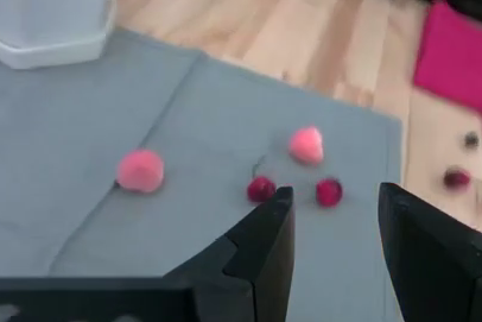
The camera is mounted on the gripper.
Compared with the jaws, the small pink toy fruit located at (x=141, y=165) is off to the left.
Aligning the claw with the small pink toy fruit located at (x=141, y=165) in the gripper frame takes 124 mm left and 60 mm down.
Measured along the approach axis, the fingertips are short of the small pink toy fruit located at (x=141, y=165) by 154 mm.
